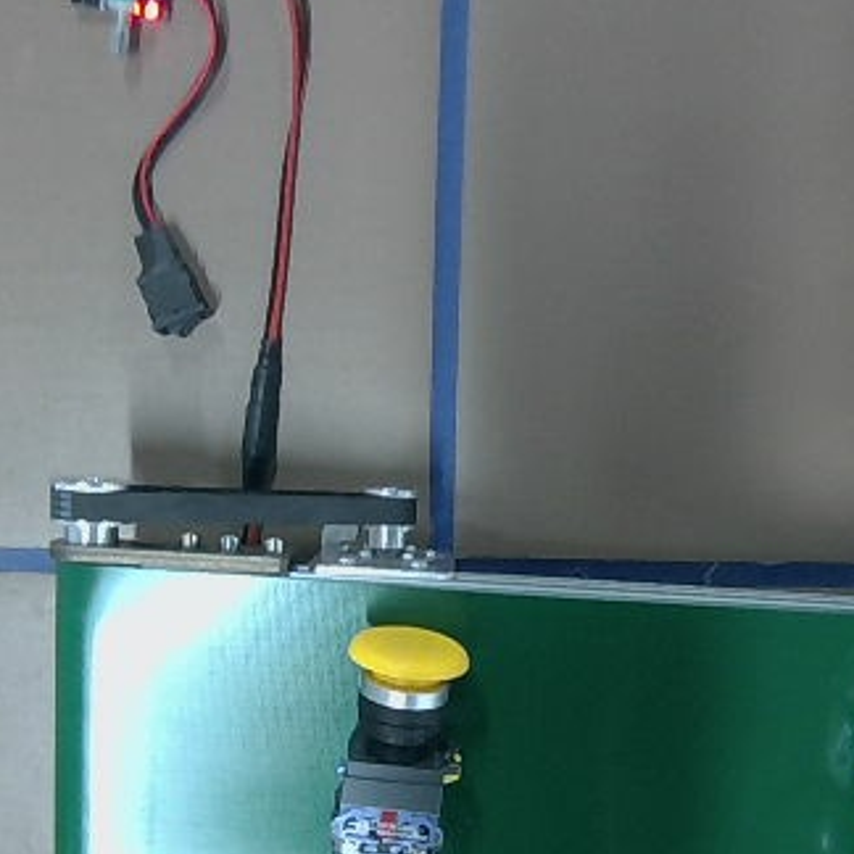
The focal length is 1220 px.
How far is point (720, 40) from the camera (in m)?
0.45
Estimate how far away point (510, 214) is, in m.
0.46
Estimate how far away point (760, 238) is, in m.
0.46
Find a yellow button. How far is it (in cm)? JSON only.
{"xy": [404, 657], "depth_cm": 40.5}
